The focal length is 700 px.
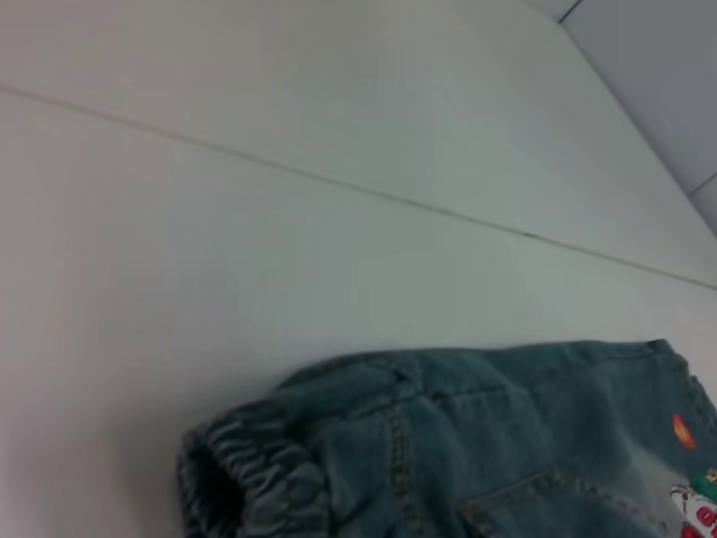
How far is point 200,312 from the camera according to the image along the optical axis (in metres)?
0.330

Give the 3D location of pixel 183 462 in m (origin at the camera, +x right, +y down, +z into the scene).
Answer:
(-0.066, 0.073, 0.267)

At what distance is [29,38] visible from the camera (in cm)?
37.7

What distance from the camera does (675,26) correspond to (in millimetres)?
1050

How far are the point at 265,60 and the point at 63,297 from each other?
28.4 cm

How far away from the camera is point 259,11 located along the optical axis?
56.1cm

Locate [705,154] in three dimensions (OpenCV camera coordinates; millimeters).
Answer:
(483, -159, 1000)

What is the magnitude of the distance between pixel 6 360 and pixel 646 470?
1.258 feet

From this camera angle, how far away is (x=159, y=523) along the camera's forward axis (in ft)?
0.850

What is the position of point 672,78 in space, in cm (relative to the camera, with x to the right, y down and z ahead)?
(45.7, -27.9, 104.9)

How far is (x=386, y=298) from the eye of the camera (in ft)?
1.394

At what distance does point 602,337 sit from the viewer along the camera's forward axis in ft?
1.851

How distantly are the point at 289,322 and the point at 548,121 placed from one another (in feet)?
1.898

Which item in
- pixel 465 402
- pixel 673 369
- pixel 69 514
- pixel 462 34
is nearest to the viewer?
pixel 69 514

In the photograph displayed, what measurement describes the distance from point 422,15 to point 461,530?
0.631m

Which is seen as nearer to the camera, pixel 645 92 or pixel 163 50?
pixel 163 50

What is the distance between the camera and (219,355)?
322mm

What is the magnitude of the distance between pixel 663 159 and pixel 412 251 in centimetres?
71.8

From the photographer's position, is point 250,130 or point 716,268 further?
point 716,268

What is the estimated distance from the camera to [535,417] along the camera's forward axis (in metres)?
0.413

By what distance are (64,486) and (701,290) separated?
0.722 meters

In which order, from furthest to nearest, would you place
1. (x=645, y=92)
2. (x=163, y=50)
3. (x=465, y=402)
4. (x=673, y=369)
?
(x=645, y=92) → (x=673, y=369) → (x=163, y=50) → (x=465, y=402)

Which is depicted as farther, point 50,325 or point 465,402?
point 465,402
